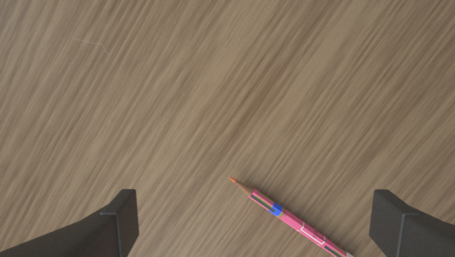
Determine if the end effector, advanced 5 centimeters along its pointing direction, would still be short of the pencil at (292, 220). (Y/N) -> Y.
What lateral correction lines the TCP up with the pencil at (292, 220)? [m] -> Right: 0.031 meters.
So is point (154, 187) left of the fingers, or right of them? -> Left.
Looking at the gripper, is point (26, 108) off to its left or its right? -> Left.
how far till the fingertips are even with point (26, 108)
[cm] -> 7.2 centimeters.
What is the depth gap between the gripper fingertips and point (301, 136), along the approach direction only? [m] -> 0.071 meters.
